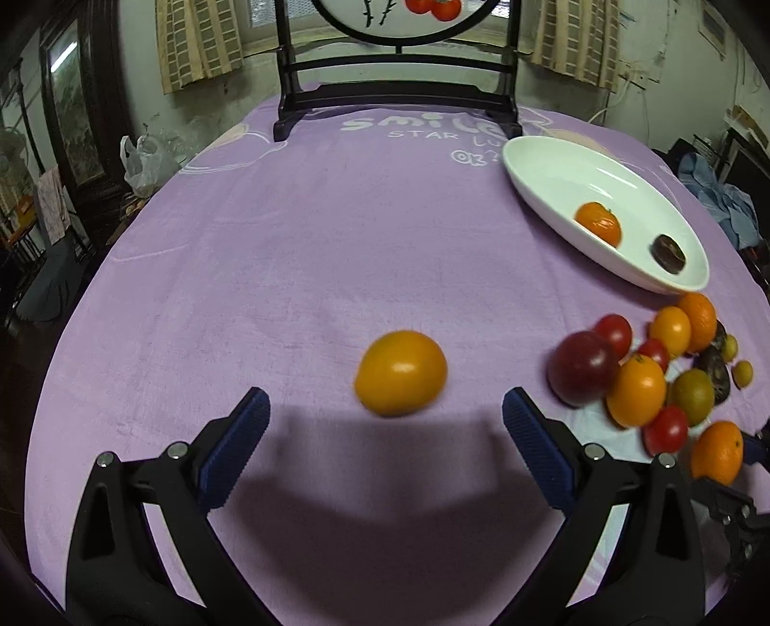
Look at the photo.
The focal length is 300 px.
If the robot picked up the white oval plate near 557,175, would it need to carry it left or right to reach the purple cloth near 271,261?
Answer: left
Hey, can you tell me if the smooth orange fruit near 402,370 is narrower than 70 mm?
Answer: yep
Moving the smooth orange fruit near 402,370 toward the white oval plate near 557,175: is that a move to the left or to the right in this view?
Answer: right
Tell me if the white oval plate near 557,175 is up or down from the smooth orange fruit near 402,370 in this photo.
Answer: up
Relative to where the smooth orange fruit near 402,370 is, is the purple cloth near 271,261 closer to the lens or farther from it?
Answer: farther
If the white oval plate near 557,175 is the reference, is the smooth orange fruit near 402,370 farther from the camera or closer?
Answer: closer
